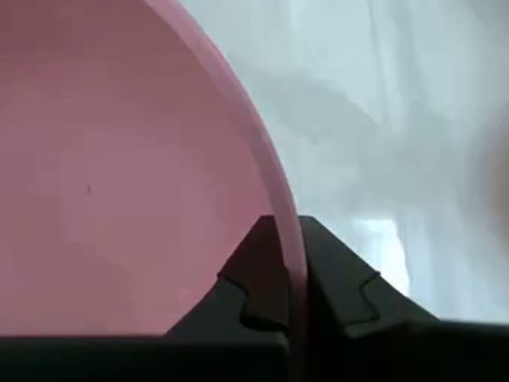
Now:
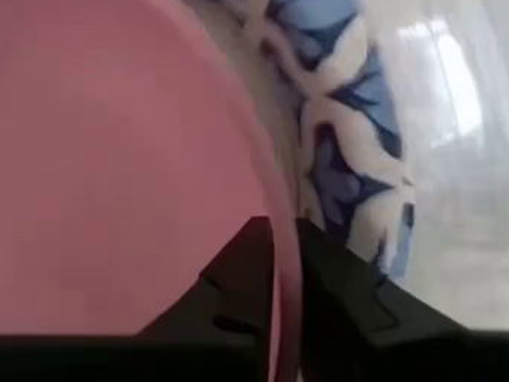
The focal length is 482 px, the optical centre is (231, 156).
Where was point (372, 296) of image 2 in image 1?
on the gripper
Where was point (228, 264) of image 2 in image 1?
on the gripper
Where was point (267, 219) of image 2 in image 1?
on the gripper
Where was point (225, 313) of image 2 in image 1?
on the gripper
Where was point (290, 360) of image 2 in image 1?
on the gripper
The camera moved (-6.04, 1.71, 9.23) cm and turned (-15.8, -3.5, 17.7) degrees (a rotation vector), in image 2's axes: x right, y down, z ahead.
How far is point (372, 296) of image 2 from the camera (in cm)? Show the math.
Match in image 1: it moves with the camera, so can't triangulate
Depth by eye ≈ 6.8 cm
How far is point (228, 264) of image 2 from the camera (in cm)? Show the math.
Match in image 1: it moves with the camera, so can't triangulate
Depth by eye ≈ 8.0 cm
